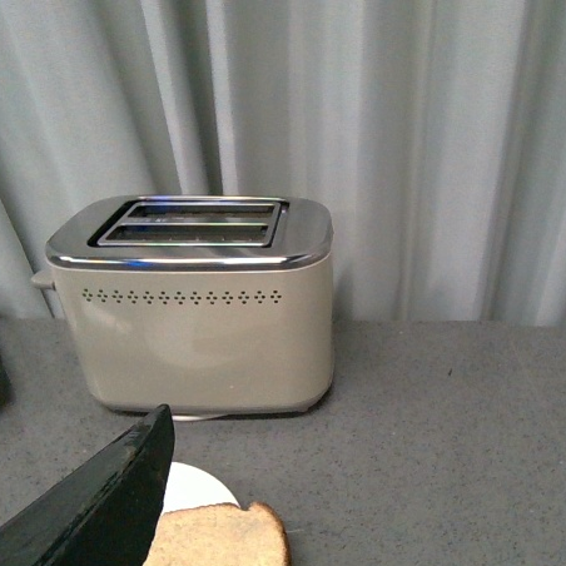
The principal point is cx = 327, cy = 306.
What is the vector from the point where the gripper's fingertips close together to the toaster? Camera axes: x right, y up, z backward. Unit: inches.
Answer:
(-4.6, 1.2, -12.4)
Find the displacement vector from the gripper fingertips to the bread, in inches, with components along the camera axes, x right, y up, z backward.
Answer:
(-3.2, -5.9, -9.7)
